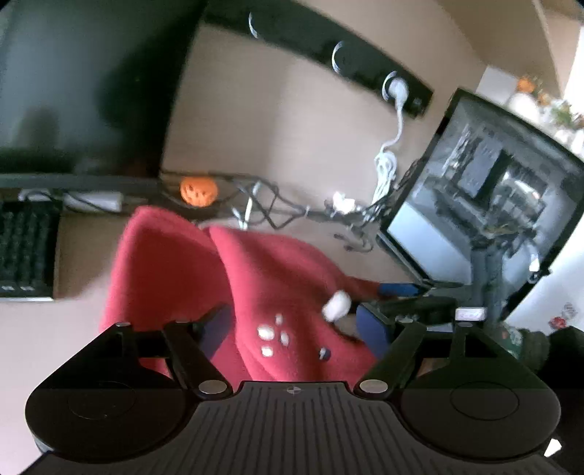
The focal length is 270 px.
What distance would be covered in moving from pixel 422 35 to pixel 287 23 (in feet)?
1.02

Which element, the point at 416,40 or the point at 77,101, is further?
the point at 416,40

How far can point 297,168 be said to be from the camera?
0.50m

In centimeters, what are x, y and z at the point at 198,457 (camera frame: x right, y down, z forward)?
(-1.7, 4.0, 3.6)

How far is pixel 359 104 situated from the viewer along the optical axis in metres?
0.46

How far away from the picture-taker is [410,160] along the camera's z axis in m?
0.61

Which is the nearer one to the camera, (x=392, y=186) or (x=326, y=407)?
(x=326, y=407)

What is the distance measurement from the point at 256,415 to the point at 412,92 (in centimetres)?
59.8

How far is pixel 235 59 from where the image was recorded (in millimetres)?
329

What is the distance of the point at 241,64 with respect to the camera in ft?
1.11

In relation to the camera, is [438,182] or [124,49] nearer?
[124,49]

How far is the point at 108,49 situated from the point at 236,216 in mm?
336

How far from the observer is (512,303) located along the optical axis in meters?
0.35

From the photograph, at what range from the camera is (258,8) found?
0.894 ft

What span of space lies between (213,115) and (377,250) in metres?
0.43

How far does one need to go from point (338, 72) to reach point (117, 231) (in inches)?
16.16

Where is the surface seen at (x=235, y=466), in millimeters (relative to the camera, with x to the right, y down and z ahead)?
(-10, 40, 36)

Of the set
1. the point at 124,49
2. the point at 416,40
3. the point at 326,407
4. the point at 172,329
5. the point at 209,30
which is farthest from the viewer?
the point at 416,40

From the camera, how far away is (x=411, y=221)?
0.55m

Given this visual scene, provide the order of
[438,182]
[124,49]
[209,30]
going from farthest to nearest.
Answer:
[438,182], [209,30], [124,49]

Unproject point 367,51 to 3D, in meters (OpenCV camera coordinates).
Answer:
(0.130, -0.319, 0.371)

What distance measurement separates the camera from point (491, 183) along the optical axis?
411 mm
